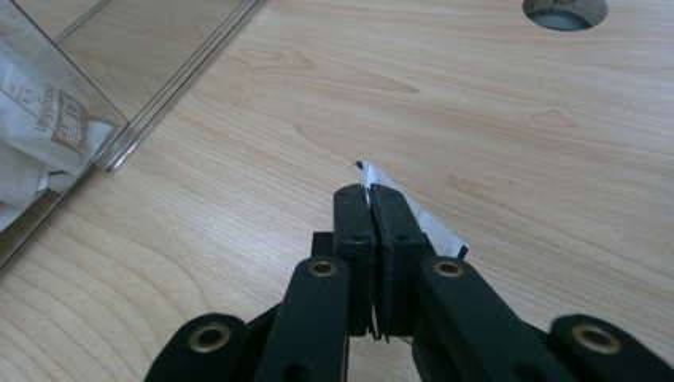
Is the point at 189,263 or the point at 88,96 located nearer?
the point at 189,263

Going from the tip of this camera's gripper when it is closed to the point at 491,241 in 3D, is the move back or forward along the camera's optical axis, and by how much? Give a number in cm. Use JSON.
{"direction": "forward", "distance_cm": 4.2}

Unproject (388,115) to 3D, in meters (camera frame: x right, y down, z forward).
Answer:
(0.030, -0.043, 0.199)

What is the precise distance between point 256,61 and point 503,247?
194mm

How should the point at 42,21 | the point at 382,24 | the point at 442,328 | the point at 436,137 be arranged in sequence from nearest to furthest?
1. the point at 442,328
2. the point at 436,137
3. the point at 382,24
4. the point at 42,21

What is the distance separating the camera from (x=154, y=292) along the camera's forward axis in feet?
0.537

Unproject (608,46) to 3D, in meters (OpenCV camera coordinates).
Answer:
(0.161, -0.085, 0.203)

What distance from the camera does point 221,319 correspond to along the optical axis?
0.060 metres

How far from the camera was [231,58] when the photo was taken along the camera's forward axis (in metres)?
0.245

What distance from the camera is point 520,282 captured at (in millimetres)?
144

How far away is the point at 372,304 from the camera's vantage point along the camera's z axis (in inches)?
3.34

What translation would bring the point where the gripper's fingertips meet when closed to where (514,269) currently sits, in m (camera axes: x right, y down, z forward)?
(0.067, 0.027, 0.035)

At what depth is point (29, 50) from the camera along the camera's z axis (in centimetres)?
16.9

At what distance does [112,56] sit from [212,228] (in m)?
0.187

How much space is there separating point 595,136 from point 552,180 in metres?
0.037

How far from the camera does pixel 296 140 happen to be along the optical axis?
0.199 metres

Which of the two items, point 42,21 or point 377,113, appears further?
point 42,21

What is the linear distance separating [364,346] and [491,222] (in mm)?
80

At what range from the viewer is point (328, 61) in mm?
229

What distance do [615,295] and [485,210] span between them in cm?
5.8

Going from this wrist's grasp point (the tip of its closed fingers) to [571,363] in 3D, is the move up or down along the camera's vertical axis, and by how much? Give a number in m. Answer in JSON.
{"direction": "down", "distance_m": 0.020}

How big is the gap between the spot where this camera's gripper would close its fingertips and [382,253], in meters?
0.031

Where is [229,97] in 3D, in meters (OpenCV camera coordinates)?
(-0.069, -0.060, 0.225)

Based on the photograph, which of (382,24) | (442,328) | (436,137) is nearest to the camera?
(442,328)

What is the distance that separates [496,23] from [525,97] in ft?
0.223

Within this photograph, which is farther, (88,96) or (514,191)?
(88,96)

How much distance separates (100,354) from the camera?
15.3 centimetres
